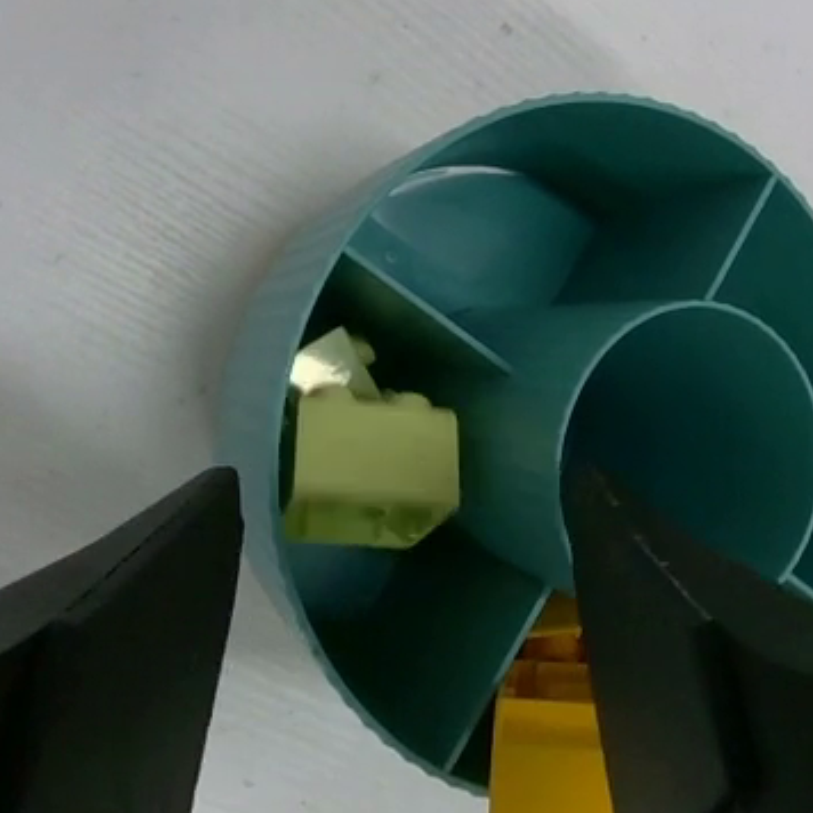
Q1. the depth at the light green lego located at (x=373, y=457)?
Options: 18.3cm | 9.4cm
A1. 18.3cm

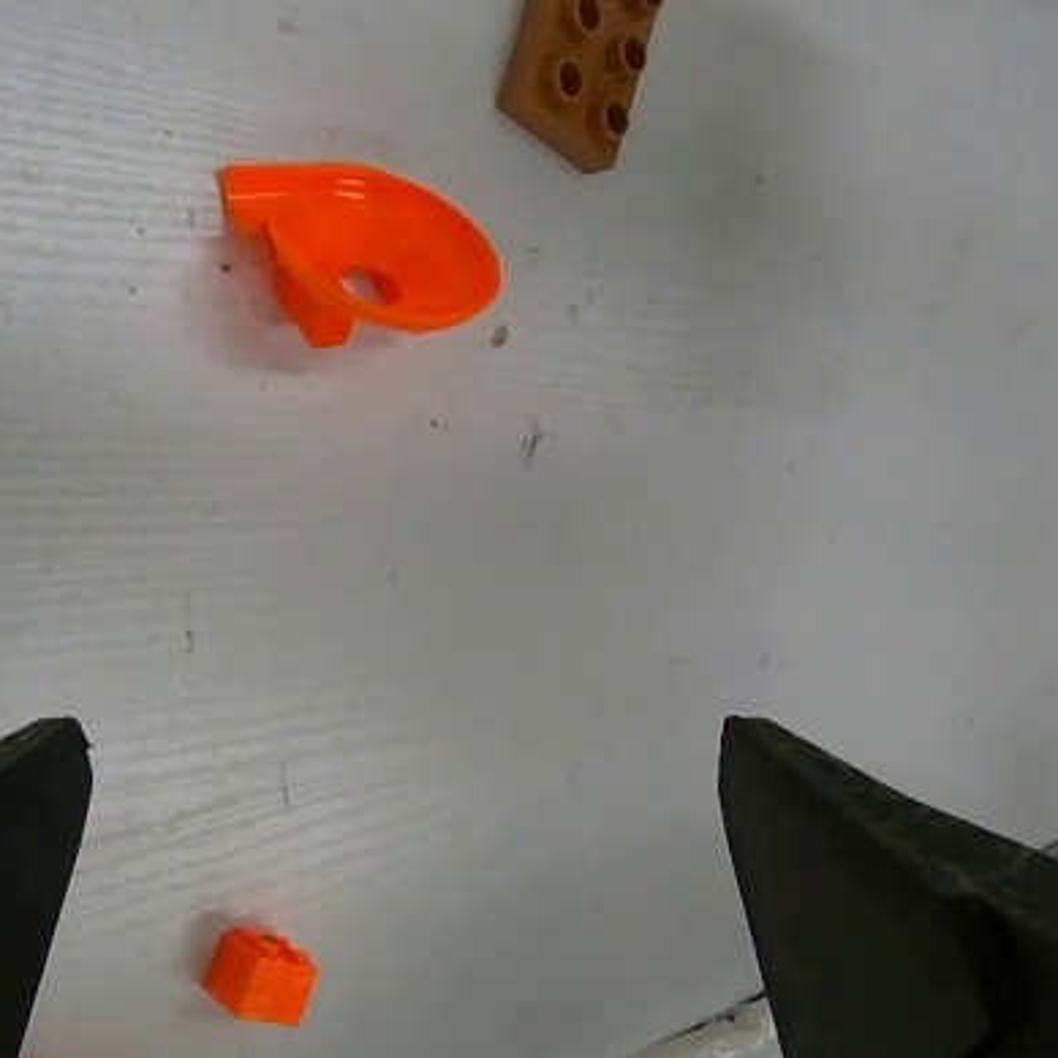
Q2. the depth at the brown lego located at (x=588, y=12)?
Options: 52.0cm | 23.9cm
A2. 23.9cm

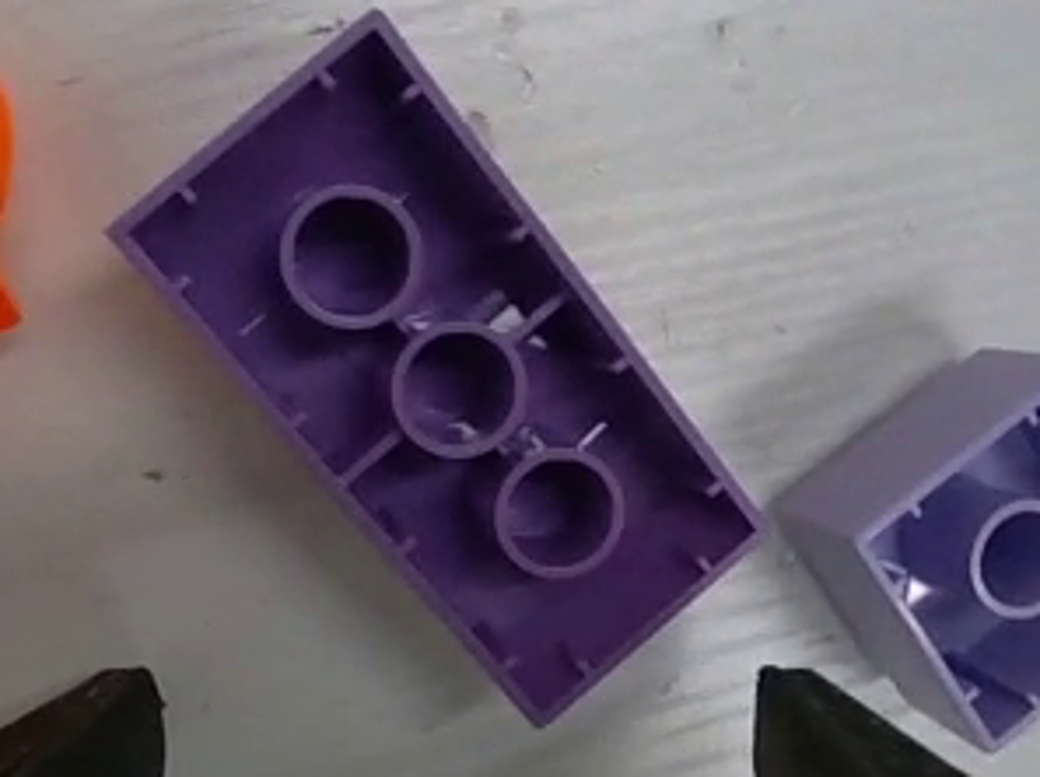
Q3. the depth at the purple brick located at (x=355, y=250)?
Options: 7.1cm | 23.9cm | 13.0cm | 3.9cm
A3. 13.0cm

